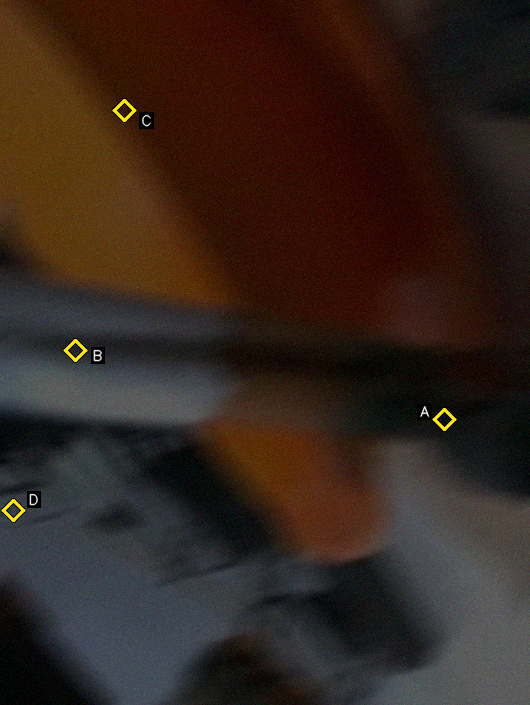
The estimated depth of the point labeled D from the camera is 77.0 cm.
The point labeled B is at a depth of 9.7 cm.
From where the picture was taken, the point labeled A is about 9.4 cm away.
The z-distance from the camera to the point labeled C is 15.7 cm.
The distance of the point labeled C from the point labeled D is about 65.4 cm.
